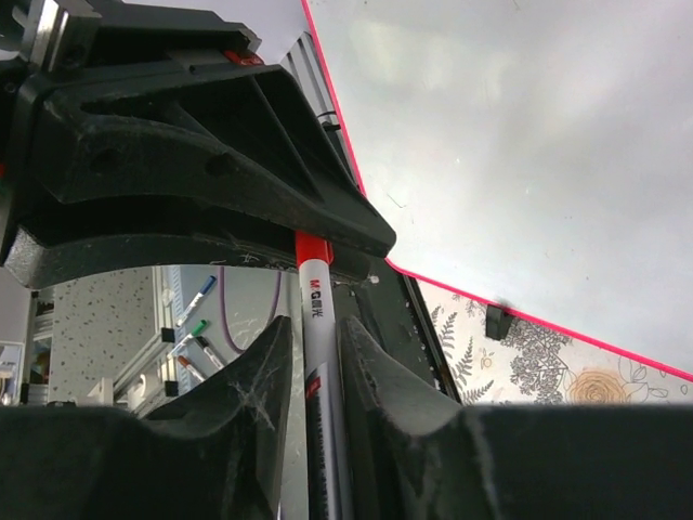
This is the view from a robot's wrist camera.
Between the point at (x=134, y=23) and the point at (x=37, y=365), the one closer to the camera is the point at (x=134, y=23).
Weighing the point at (x=329, y=423) against the point at (x=121, y=340) for camera distance, the nearer is the point at (x=329, y=423).
The vector from the point at (x=689, y=309) to the point at (x=121, y=340) has a length of 2278 millimeters.
The range offset of the point at (x=388, y=283) beyond the point at (x=249, y=205) is 380 millimeters.
The distance from the camera to the point at (x=689, y=309) comes out to 274 millimeters.
As the crow flies, the point at (x=249, y=205) to the point at (x=329, y=423) is 71 millimeters.
From the point at (x=37, y=365) to the point at (x=134, y=23) it is 2330 millimeters.
